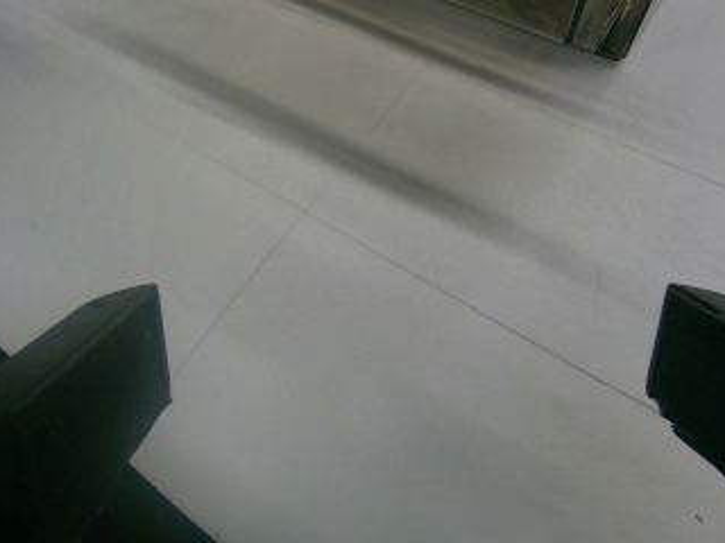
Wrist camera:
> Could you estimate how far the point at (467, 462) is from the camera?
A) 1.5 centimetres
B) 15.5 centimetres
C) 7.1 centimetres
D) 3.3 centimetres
B
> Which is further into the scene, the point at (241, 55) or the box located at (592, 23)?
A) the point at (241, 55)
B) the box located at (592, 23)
A
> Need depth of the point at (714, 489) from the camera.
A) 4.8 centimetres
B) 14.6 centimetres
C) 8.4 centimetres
B
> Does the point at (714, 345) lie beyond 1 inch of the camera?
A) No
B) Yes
B
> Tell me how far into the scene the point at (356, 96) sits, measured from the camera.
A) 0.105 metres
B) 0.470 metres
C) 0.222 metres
C
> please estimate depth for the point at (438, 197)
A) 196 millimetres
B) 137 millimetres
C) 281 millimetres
A
